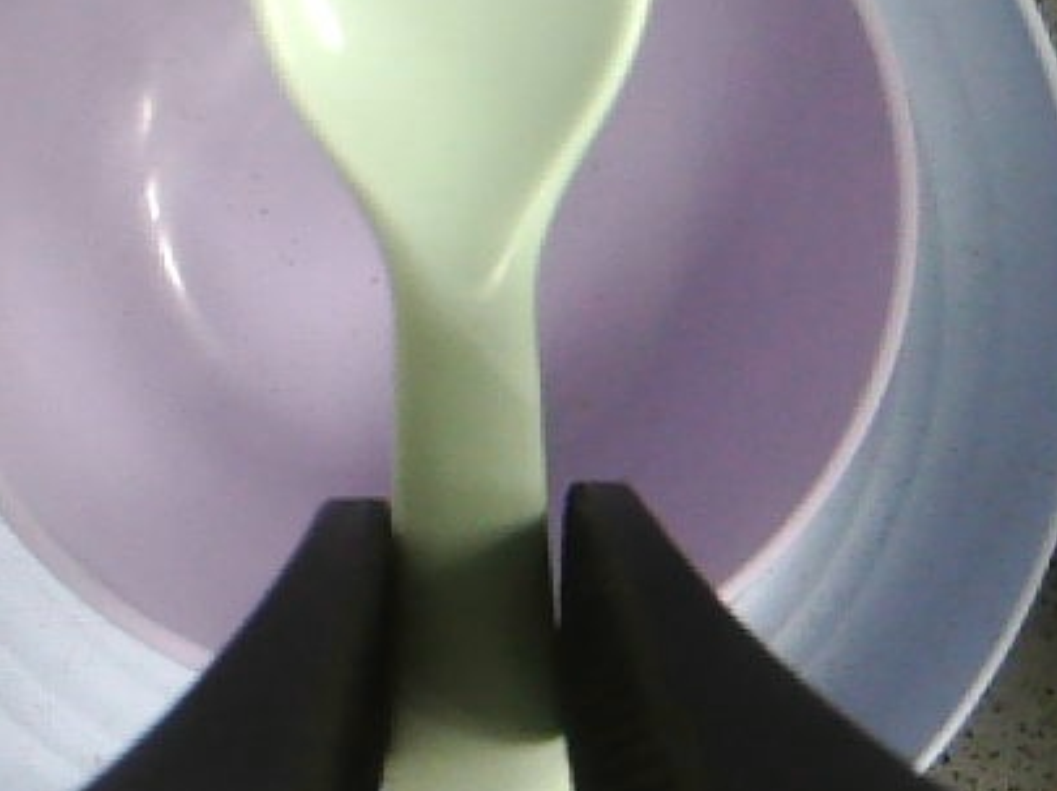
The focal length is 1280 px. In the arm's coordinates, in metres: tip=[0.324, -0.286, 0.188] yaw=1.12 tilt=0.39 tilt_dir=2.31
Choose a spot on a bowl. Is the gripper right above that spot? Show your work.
Bowl: pixel (134, 254)
Spot straight below the gripper: (479, 570)
Offset right in the image: about -0.041 m
Offset up in the image: about 0.027 m
Image right, in the arm's axes = (cos(yaw), sin(yaw)) = (cos(1.12), sin(1.12)) = (0.436, 0.900)
Image up, in the arm's axes = (-sin(yaw), cos(yaw)) = (-0.900, 0.436)
Move = offset right * image right + offset up * image up = -0.041 * (0.436, 0.900) + 0.027 * (-0.900, 0.436) = (-0.042, -0.025) m
New position = tip + move = (0.324, -0.286) + (-0.042, -0.025) = (0.282, -0.311) m
Length of the move = sqrt((-0.042)^2 + (-0.025)^2) = 0.049 m
Lined up (within 0.02 m)? 0.049 >= 0.02, so no
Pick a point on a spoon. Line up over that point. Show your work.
Spoon: pixel (447, 22)
Spot straight below the gripper: (479, 570)
Offset right in the image: about -0.003 m
Offset up in the image: about 0.053 m
Image right, in the arm's axes = (cos(yaw), sin(yaw)) = (cos(1.12), sin(1.12)) = (0.436, 0.900)
Image up, in the arm's axes = (-sin(yaw), cos(yaw)) = (-0.900, 0.436)
Move = offset right * image right + offset up * image up = -0.003 * (0.436, 0.900) + 0.053 * (-0.900, 0.436) = (-0.049, 0.020) m
New position = tip + move = (0.324, -0.286) + (-0.049, 0.020) = (0.275, -0.266) m
Length of the move = sqrt((-0.049)^2 + 0.020^2) = 0.053 m
Lined up before the move (within 0.02 m)? 0.053 >= 0.02, so no
